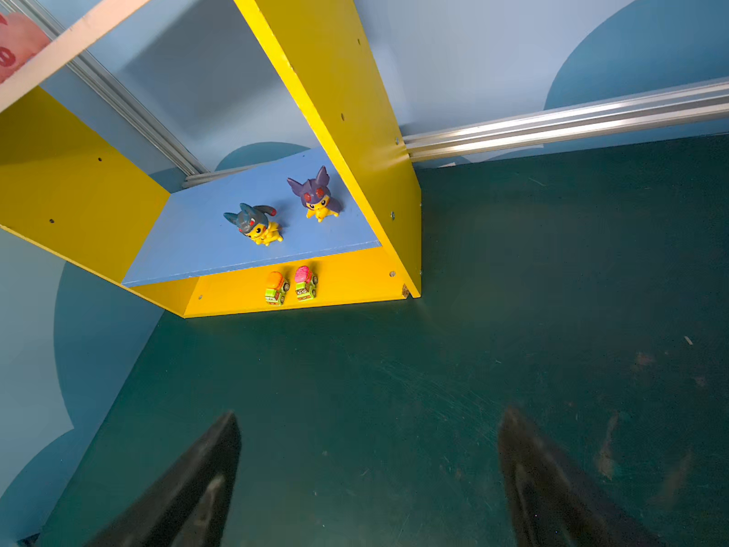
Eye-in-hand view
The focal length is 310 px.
Checking: how far is point [520, 69] from my camera right now?
(A) 67cm
(B) 41cm
B
Checking: how far is point [364, 175] from my camera right now?
(A) 31cm
(B) 59cm
(C) 112cm
A
Checking: how far is point [321, 280] from my camera right now?
(A) 31cm
(B) 95cm
(C) 54cm
C
Checking: how far is point [7, 281] from my camera right now?
(A) 9cm
(B) 27cm
(C) 49cm
(D) 15cm
C
Checking: how far is point [161, 349] from my camera right now?
(A) 63cm
(B) 33cm
(C) 123cm
A
